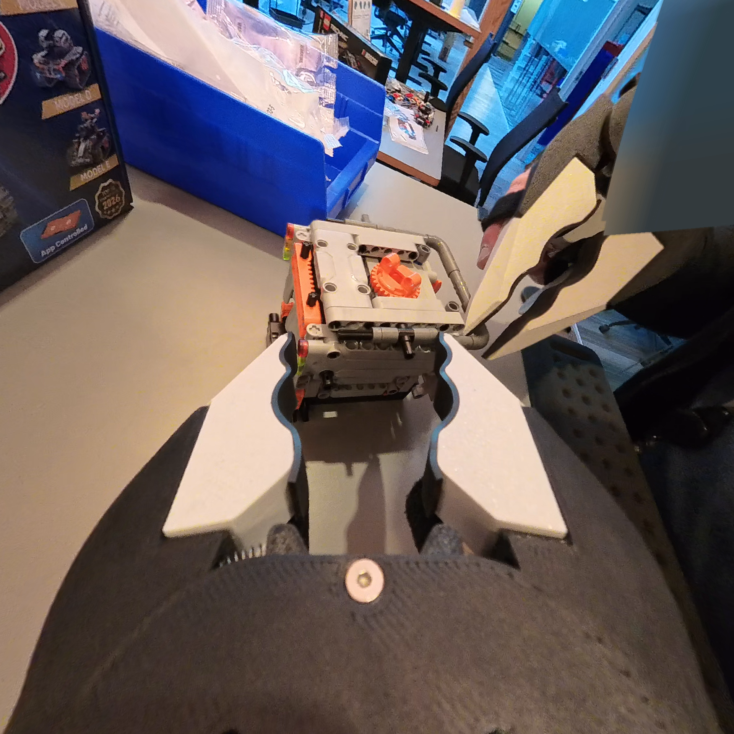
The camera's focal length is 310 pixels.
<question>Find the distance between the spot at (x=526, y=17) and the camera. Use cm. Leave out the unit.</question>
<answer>469.6</answer>
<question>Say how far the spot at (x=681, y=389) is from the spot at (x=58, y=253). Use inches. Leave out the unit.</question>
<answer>20.7</answer>
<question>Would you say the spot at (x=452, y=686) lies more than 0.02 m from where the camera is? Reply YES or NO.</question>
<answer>YES</answer>
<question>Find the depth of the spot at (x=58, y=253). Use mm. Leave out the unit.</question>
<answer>221</answer>
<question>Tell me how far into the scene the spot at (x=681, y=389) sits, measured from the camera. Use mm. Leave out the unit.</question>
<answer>284</answer>
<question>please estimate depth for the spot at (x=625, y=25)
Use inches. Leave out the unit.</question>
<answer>137.0</answer>
